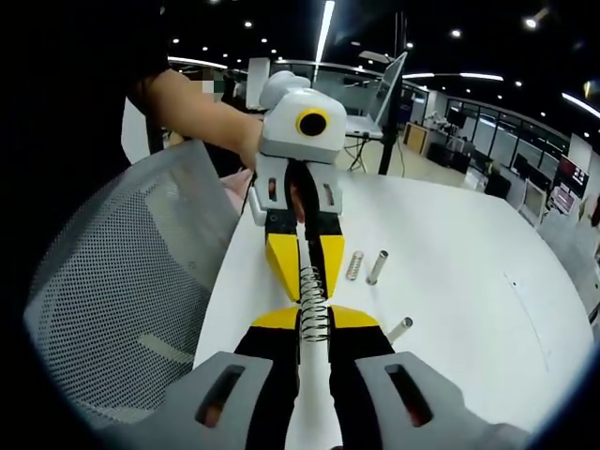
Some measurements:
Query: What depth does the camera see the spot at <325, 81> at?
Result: 457 centimetres
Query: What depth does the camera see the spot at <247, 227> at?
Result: 35 centimetres
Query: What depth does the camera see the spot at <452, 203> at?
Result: 52 centimetres
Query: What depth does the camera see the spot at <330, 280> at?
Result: 13 centimetres
